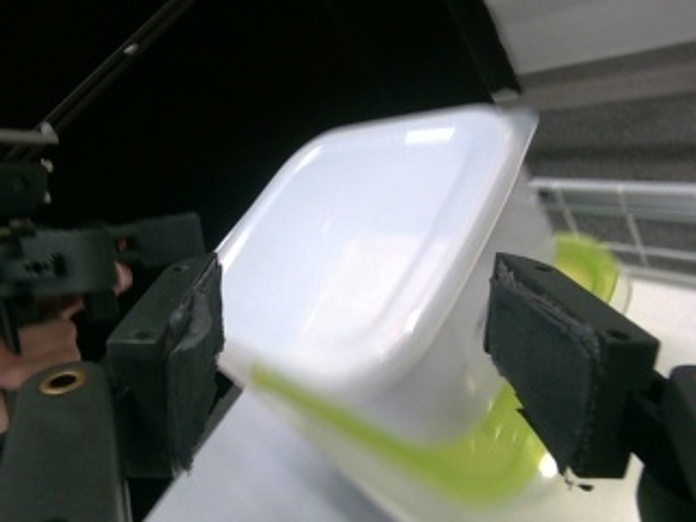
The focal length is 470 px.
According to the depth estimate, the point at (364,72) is 1.38 m from the camera.
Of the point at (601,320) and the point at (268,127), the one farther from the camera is the point at (268,127).
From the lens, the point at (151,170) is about 1.09 m away.
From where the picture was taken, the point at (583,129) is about 1.49 m away.
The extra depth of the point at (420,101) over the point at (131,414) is 1.37 m.
